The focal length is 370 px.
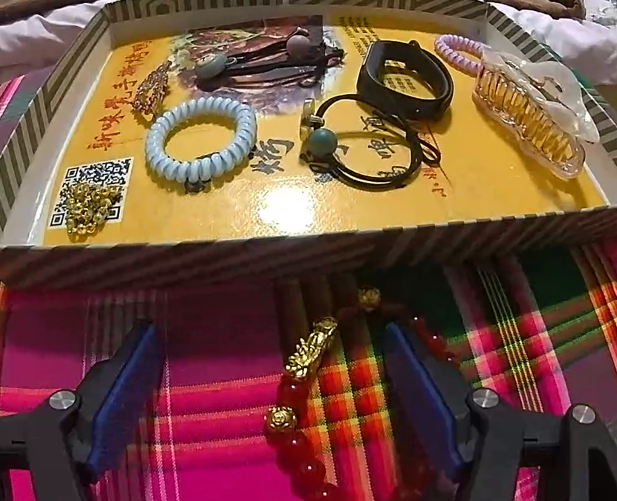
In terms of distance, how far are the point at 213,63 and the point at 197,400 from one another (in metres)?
0.171

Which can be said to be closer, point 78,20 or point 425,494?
point 425,494

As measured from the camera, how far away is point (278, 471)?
0.328ft

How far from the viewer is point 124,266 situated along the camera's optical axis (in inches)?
4.25

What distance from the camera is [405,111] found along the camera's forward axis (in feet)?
0.588

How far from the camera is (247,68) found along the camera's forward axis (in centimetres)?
19.8

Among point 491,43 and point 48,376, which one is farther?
point 491,43

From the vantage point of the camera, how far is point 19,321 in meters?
0.114

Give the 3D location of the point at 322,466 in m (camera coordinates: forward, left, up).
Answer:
(0.098, -0.005, -0.065)

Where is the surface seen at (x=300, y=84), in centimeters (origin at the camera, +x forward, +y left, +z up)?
(19.5, 0.3, 9.3)

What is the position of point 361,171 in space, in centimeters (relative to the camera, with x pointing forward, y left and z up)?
(16.2, -2.4, 3.5)

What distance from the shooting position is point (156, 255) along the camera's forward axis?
103mm

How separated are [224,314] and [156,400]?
0.127ft

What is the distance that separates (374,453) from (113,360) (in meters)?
0.083

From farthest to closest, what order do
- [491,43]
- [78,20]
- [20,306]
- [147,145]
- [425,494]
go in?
[78,20], [491,43], [147,145], [20,306], [425,494]

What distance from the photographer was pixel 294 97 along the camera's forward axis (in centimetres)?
18.8

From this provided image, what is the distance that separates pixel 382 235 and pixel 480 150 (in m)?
0.110

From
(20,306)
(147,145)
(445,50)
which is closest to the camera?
(20,306)

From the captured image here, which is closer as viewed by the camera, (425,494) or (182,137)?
(425,494)

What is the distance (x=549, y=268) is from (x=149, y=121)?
211 mm

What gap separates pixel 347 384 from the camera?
11.7 centimetres

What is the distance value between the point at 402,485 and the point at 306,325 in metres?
0.065

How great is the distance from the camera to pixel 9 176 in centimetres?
12.1
